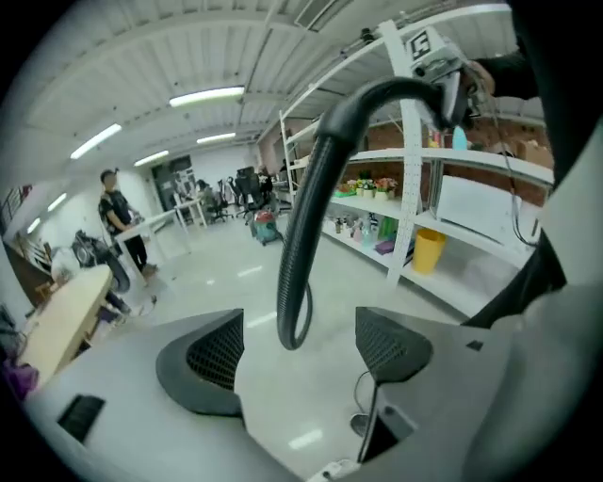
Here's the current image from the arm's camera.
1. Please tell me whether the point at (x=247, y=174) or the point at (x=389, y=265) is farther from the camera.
point at (x=247, y=174)
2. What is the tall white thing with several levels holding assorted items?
It is a white storage shelving unit.
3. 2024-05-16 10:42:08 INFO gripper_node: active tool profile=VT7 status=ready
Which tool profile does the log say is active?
VT7
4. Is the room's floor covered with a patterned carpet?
No, the floor is smooth, pale and shiny.
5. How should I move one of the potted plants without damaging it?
Hold it by the pot with a steady grip and keep it upright, rather than pulling on the leaves or flowers.
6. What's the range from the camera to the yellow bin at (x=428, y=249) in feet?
2.7
